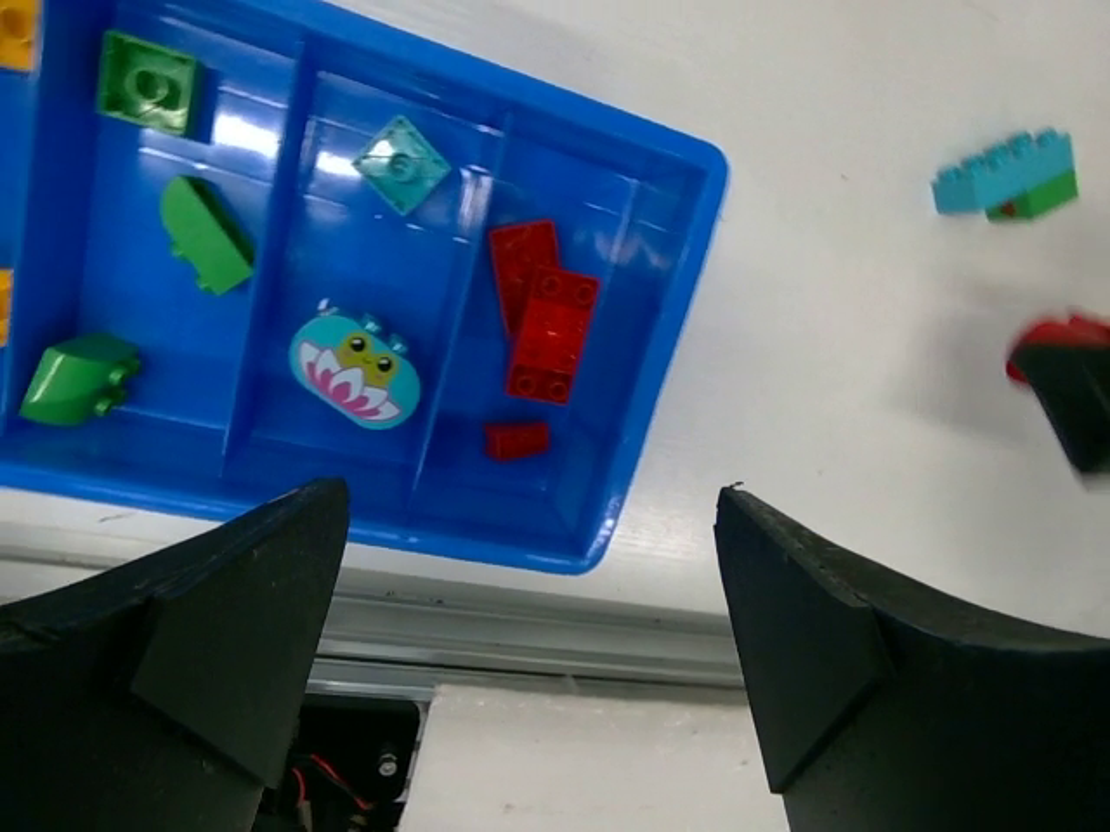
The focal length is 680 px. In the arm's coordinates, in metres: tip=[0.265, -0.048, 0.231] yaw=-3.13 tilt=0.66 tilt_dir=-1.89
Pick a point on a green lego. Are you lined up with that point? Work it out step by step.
Green lego: at (78, 380)
Spot straight below the gripper: (453, 364)
Offset right in the picture ~ -0.154 m
Offset up in the picture ~ -0.003 m
Picture right, in the arm's axes = (cos(yaw), sin(yaw)) = (cos(-3.13), sin(-3.13)) = (-1.000, -0.012)
Picture up, in the arm's axes = (-sin(yaw), cos(yaw)) = (0.012, -1.000)
Move = offset right * picture right + offset up * picture up = -0.154 * (-1.000, -0.012) + (-0.003) * (0.012, -1.000) = (0.154, 0.005) m
Goal = tip + move = (0.265, -0.048) + (0.154, 0.005) = (0.419, -0.043) m
Distance to move = sqrt(0.154**2 + 0.005**2) = 0.154 m
Lined up (within 0.02 m)? 0.154 >= 0.02, so no
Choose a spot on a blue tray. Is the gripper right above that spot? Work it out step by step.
Blue tray: at (552, 163)
Spot straight below the gripper: (453, 364)
Offset right in the picture ~ 0.056 m
Offset up in the picture ~ 0.090 m
Picture right, in the arm's axes = (cos(yaw), sin(yaw)) = (cos(-3.13), sin(-3.13)) = (-1.000, -0.012)
Picture up, in the arm's axes = (-sin(yaw), cos(yaw)) = (0.012, -1.000)
Move = offset right * picture right + offset up * picture up = 0.056 * (-1.000, -0.012) + 0.090 * (0.012, -1.000) = (-0.055, -0.091) m
Goal = tip + move = (0.265, -0.048) + (-0.055, -0.091) = (0.210, -0.139) m
Distance to move = sqrt((-0.055)**2 + (-0.091)**2) = 0.106 m
Lined up (within 0.02 m)? 0.106 >= 0.02, so no
